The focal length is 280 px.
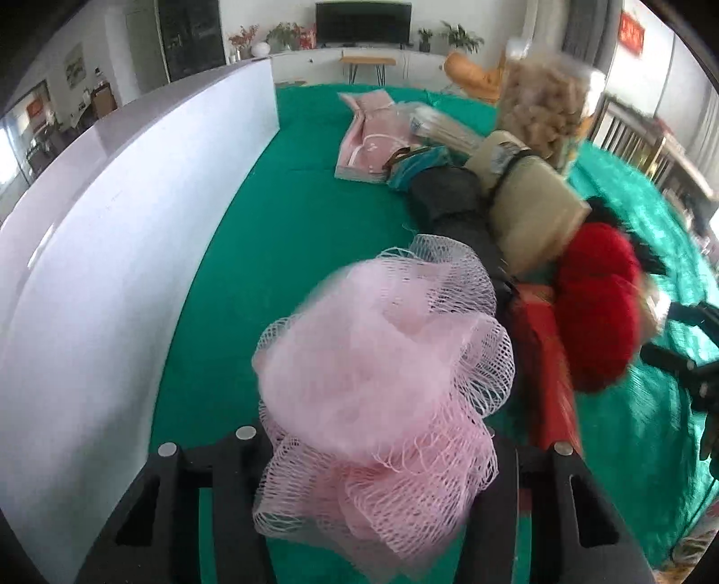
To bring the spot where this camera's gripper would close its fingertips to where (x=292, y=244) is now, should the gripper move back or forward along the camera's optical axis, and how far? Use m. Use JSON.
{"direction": "forward", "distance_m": 0.042}

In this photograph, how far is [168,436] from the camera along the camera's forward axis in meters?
0.106

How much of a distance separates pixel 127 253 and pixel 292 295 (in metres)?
0.094

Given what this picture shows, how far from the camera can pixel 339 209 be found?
0.191 m

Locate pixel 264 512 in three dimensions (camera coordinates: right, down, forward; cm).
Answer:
(-2.4, 5.0, 5.2)

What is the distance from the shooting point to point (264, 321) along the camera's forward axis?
14.3cm

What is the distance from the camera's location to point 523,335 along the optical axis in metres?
0.124

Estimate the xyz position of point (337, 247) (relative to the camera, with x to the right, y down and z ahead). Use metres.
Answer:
(-0.017, -0.039, 0.172)

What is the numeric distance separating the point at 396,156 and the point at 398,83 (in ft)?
8.438

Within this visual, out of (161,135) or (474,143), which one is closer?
(161,135)

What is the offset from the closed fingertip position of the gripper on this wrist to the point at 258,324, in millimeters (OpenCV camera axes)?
(-57, -26, 12)

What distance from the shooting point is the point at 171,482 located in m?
0.050

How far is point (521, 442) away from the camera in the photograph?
0.364 ft

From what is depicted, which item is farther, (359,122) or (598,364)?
(359,122)

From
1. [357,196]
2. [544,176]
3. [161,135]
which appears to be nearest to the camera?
[161,135]

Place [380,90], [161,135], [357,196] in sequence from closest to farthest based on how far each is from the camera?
[161,135] < [357,196] < [380,90]

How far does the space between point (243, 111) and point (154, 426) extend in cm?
24.4

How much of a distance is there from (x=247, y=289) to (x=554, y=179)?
0.189 metres

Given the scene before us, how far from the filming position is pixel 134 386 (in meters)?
0.098

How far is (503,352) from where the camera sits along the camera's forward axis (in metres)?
0.090

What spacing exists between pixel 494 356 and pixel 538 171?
117mm

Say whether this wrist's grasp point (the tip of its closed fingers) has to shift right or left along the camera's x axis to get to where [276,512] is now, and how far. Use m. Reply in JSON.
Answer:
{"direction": "left", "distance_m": 0.021}

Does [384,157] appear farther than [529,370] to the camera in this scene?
Yes

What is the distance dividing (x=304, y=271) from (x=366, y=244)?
0.044m

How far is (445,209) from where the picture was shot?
0.144m

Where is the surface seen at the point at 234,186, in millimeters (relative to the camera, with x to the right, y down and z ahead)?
(-108, -103, 198)

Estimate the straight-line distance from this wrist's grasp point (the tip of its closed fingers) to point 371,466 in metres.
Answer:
0.071
